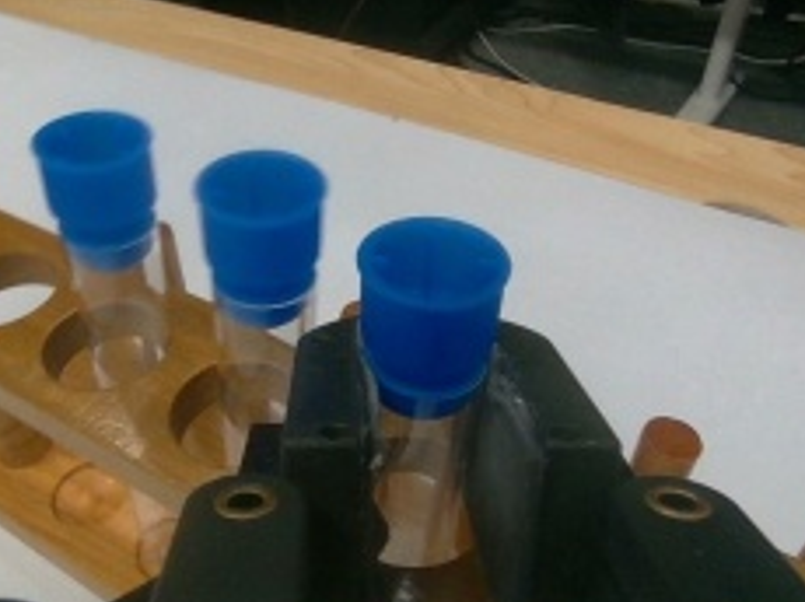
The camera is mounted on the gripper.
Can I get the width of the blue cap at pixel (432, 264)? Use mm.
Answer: ~12 millimetres
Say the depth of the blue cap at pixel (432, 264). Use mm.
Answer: ~69 millimetres
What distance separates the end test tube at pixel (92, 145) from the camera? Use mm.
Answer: ~105 millimetres
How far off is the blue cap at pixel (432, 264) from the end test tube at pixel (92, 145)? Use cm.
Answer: ~5.9 centimetres
